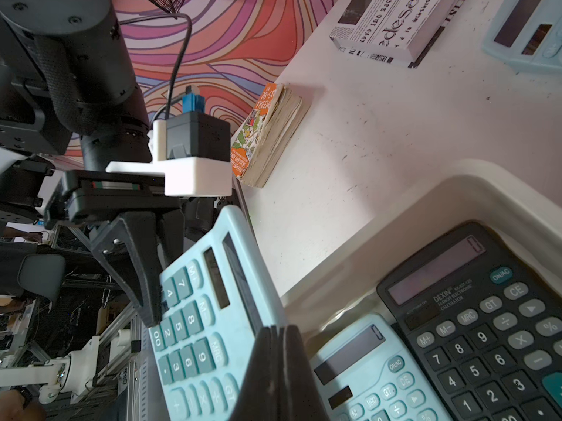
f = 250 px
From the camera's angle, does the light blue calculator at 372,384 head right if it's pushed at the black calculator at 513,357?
Yes

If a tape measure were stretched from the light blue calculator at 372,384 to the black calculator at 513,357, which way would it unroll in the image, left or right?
Right

